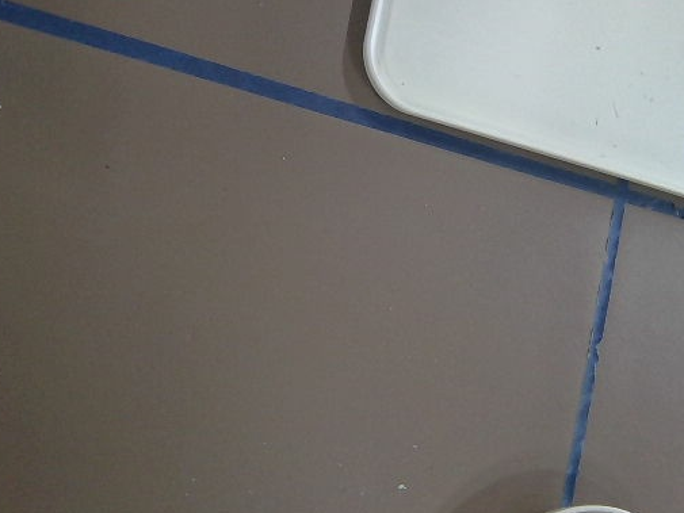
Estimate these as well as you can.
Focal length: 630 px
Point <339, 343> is 0 centimeters above the tabletop.
